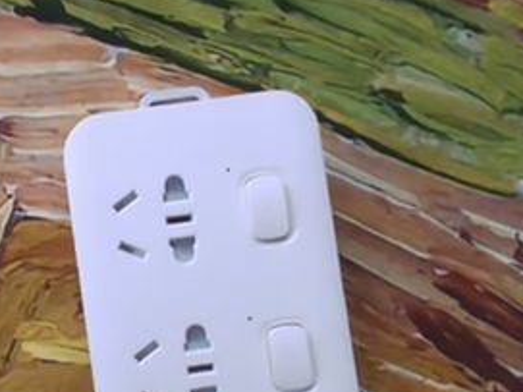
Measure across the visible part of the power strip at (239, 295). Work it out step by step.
Physical size ≈ 7.1 cm
Edges: (84, 317), (341, 282)
Apparent size = √((341 − 84)² + (317 − 282)²) = 259 px
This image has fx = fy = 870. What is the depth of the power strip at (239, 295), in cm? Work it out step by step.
Depth = focal length × physical size / apparent size = 870 × 7.1 / 259 = 23.8 cm
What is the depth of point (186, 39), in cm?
26.9
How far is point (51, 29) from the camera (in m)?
0.27
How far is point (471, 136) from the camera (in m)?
0.27
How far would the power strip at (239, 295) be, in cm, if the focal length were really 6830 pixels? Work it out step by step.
Depth = focal length × physical size / apparent size = 6830 × 7.1 / 259 = 187.2 cm
